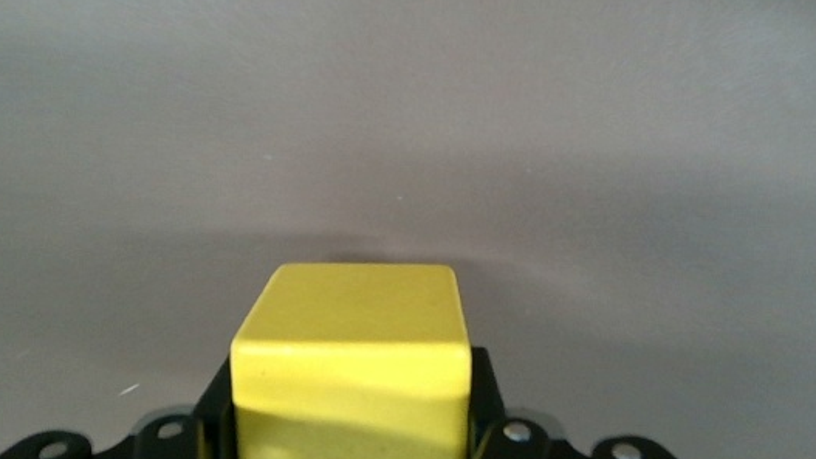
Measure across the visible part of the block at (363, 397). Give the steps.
Actual size: about 4.9 cm
Opposite edges: (233, 397), (469, 397)
Apparent size = 469 - 233 = 236 px
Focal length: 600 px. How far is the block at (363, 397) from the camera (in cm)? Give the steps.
Distance from the camera = focal length * actual size / apparent size = 600 * 4.9 / 236 = 12.5 cm
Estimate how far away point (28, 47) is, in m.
0.194
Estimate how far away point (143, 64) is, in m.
0.195
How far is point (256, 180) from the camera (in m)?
0.201
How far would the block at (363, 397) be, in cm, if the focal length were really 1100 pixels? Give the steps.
Distance from the camera = focal length * actual size / apparent size = 1100 * 4.9 / 236 = 22.8 cm
